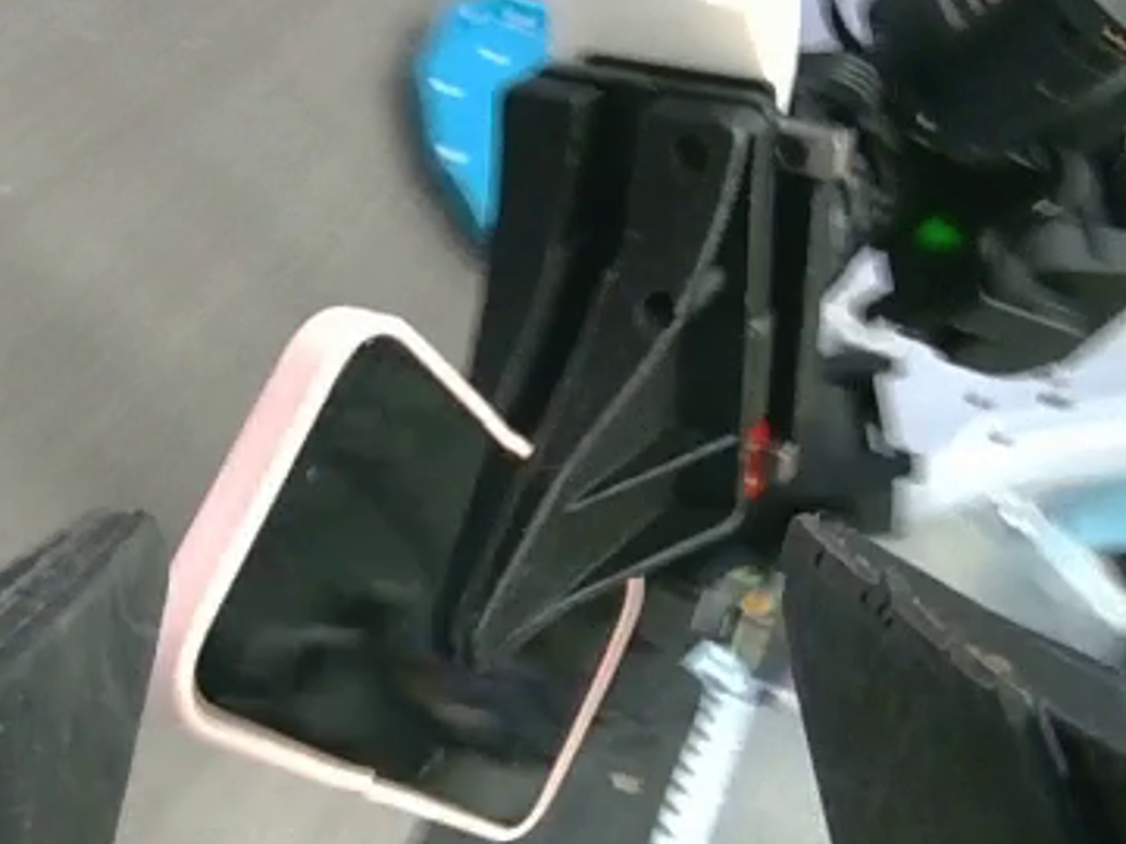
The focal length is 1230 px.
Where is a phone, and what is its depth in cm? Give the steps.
Position in the image: (311, 667)
Opposite edges: (314, 779), (496, 416)
Span in pixels = sqrt((496 - 314)^2 + (779 - 416)^2) = 406 px
Real span: about 7.5 cm
Depth = focal length * real span / span in pixels = 1230 * 7.5 / 406 = 22.7 cm
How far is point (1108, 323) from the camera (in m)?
0.367
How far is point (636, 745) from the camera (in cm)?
56.4
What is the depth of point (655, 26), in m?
0.263
